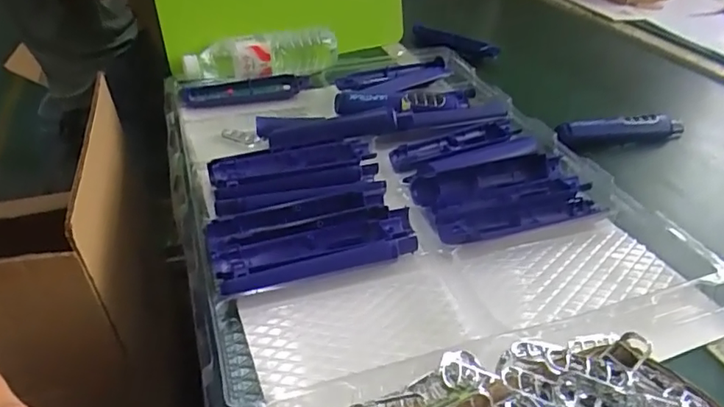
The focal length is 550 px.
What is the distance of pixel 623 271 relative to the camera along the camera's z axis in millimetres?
491

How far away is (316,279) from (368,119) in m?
0.25

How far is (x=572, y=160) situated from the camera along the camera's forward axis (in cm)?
62.3

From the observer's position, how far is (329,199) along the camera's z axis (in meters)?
0.53

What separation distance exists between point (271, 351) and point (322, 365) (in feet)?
0.13

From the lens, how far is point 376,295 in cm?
46.8

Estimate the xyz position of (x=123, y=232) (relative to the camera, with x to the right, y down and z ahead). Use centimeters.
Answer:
(-52.6, 6.3, 121.9)

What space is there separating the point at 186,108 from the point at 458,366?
54.0cm

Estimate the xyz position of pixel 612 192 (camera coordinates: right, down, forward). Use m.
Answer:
(0.262, -0.012, 0.582)

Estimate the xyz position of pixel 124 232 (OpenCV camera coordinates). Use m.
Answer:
(-0.522, 0.063, 1.218)

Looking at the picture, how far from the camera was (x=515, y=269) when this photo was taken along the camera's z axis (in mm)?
484

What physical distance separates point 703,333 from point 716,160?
33.0cm

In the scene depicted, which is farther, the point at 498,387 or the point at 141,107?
the point at 141,107

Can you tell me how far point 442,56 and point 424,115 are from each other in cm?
20.5

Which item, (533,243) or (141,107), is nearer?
(533,243)

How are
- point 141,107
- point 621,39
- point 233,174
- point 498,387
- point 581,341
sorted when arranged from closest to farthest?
1. point 498,387
2. point 581,341
3. point 233,174
4. point 621,39
5. point 141,107

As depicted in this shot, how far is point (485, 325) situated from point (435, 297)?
50 mm

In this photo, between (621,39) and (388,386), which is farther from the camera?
(621,39)

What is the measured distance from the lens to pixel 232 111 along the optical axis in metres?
0.74

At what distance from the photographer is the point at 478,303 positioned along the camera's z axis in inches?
17.91

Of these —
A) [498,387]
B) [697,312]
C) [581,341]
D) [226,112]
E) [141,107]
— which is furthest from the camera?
[141,107]

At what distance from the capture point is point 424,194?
54.9 cm

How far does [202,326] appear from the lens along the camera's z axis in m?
0.42
